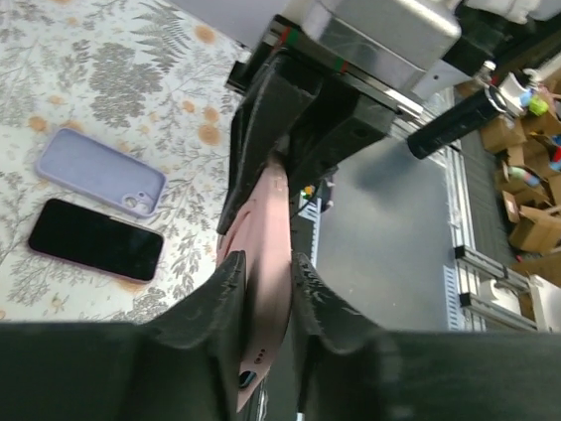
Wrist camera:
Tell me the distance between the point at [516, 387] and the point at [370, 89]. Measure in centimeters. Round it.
15 centimeters
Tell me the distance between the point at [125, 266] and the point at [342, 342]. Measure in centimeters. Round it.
45 centimeters
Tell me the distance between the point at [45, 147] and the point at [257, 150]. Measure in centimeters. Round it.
39 centimeters
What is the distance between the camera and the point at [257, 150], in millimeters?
200 millimeters
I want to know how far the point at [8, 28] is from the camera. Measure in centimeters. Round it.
50 centimeters
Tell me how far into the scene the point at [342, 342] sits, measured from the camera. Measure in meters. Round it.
0.07 meters
